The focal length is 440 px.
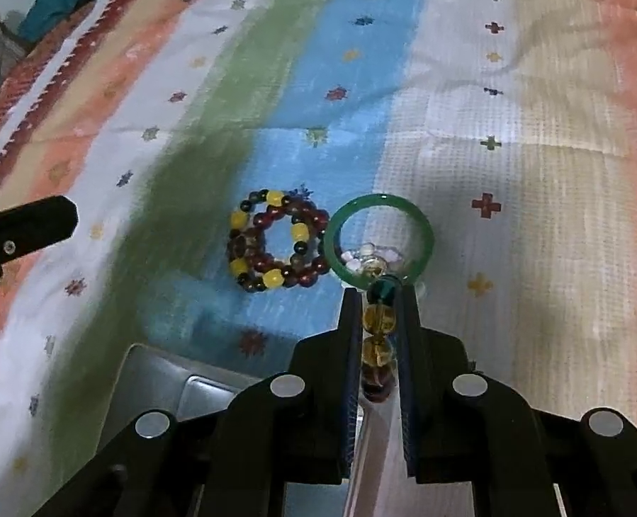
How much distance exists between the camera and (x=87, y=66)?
1.848 ft

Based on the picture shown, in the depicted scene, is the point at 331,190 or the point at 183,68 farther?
the point at 183,68

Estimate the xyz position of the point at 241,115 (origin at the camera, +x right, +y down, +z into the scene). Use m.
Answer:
(-0.076, -0.135, 0.400)

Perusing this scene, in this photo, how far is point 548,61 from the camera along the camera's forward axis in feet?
1.065

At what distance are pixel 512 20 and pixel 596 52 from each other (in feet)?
0.323

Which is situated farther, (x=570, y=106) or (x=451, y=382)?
(x=570, y=106)

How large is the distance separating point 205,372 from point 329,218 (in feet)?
0.462

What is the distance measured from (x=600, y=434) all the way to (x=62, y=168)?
1.767ft

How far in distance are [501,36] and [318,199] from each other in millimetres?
248

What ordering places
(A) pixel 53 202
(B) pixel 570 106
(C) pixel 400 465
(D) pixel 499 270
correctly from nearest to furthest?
1. (A) pixel 53 202
2. (C) pixel 400 465
3. (D) pixel 499 270
4. (B) pixel 570 106

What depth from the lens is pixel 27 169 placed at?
0.477 meters

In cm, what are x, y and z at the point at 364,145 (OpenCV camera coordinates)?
(3.6, -9.0, 33.9)

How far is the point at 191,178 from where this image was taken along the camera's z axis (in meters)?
0.374

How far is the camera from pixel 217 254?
330 mm

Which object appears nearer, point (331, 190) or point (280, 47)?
point (331, 190)

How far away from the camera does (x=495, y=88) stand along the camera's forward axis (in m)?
0.325

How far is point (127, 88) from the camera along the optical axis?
48.5 cm

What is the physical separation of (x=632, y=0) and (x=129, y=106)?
0.611m

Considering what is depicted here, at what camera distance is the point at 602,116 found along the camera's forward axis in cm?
28.3

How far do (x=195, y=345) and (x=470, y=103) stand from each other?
28.5cm

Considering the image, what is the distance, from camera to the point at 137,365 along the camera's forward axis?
0.777ft

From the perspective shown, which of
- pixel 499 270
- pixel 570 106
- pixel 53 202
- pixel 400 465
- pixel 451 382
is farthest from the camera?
pixel 570 106

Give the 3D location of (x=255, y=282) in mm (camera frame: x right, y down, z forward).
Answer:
(-45, 18, 312)
